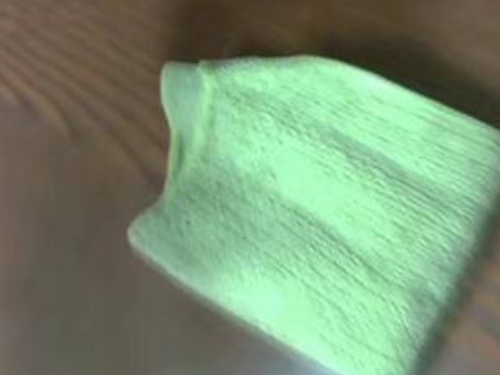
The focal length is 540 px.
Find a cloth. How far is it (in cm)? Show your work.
Location: (314, 224)
Edge pixels: (243, 320), (365, 72)
Span in the image = √((365 - 243)² + (320 - 72)²) = 276 px
Physical span ≈ 12.1 cm
Depth = focal length × physical span / span in the image = 540 × 12.1 / 276 = 23.7 cm
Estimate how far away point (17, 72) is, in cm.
39.9
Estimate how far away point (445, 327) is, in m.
0.25
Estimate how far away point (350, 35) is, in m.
0.29
